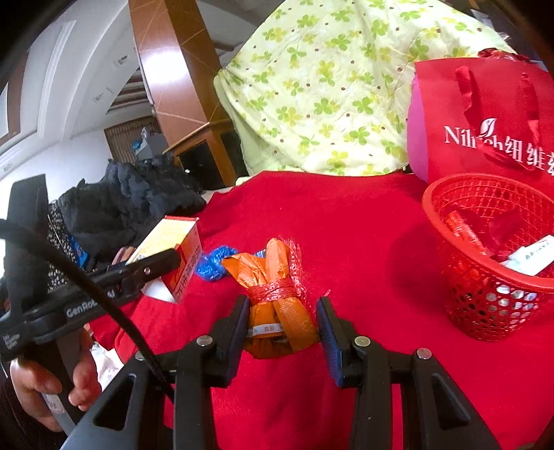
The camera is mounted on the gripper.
From the viewpoint of this photo, the spot at pixel (227, 112) is 105.8 centimetres away.
The spot at pixel (241, 244) has a depth from the camera of 56.5 centimetres.
From the lens, the spot at pixel (330, 194) is about 64.7 centimetres away.
Between the spot at pixel (275, 398) and the spot at pixel (361, 93), the one that comes first in depth is the spot at pixel (275, 398).
Between the spot at pixel (322, 188) and the spot at pixel (425, 284), the greater distance from the camera belongs to the spot at pixel (322, 188).
The spot at pixel (361, 93) and the spot at pixel (275, 398) are 111.6 centimetres apart.
